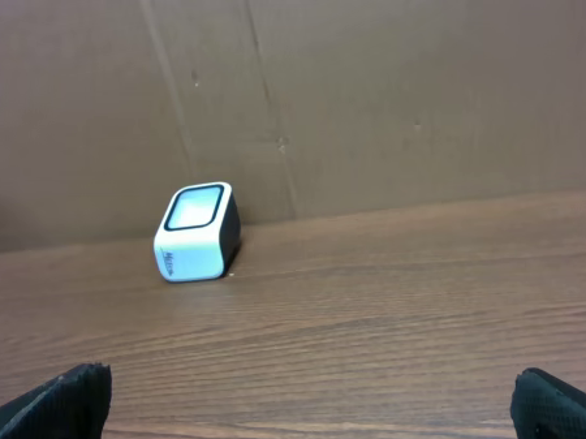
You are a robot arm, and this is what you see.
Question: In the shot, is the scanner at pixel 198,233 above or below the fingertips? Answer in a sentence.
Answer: The scanner at pixel 198,233 appears above the fingertips in the shot.

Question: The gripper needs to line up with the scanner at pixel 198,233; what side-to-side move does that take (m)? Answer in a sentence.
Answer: Lining my fingers up with the scanner at pixel 198,233 takes a sideways move of 0.143 meters to the left.

